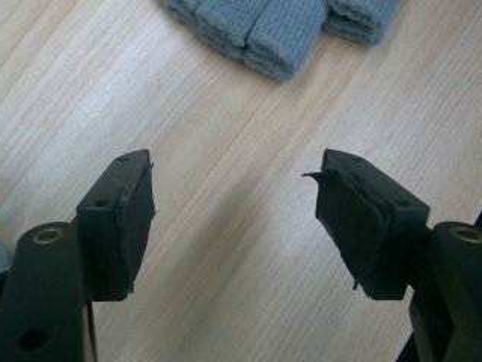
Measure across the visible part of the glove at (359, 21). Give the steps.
True size ≈ 2.7 cm
Edge pixels: (326, 21), (389, 21)
Size in the image = 389 - 326 = 63 px
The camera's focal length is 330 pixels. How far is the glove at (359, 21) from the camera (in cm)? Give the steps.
Distance from the camera = focal length × true size / size in the image = 330 × 2.7 / 63 = 14.1 cm
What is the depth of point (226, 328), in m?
0.134
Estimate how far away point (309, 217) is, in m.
0.141
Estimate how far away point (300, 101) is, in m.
0.149
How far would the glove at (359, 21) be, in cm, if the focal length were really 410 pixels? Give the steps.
Distance from the camera = focal length × true size / size in the image = 410 × 2.7 / 63 = 17.6 cm
